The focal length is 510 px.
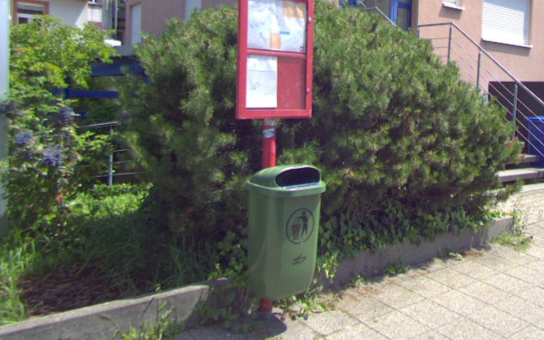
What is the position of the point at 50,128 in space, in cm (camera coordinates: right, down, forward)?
(-201, -39, 500)

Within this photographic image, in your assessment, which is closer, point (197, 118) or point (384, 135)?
point (197, 118)

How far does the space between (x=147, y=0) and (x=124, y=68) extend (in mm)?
13224

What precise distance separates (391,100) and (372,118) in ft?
0.61

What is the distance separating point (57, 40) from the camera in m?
6.51

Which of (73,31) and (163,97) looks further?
(73,31)

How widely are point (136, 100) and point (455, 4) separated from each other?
344 inches

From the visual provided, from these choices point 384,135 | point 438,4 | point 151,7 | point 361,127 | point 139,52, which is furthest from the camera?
point 151,7

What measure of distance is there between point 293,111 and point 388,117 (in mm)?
844

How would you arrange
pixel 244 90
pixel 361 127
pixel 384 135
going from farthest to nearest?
pixel 361 127 > pixel 384 135 > pixel 244 90

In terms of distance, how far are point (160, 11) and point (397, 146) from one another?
41.8 feet

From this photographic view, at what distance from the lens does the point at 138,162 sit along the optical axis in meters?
3.35

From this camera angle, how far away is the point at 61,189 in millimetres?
3967

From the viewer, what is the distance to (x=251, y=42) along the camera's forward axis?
9.40ft

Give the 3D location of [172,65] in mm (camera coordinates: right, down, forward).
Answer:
(-615, -629, 3250)

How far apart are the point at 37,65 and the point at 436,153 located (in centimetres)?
464

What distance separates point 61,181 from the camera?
406 centimetres

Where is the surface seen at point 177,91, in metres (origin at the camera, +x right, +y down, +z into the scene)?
(-0.59, -0.48, 3.32)

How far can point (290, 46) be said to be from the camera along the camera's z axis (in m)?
3.02

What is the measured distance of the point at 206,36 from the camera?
3.28 meters

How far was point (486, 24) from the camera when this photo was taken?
11.0 m

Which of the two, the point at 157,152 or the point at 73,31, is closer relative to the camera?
the point at 157,152

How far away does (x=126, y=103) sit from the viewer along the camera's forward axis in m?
3.40
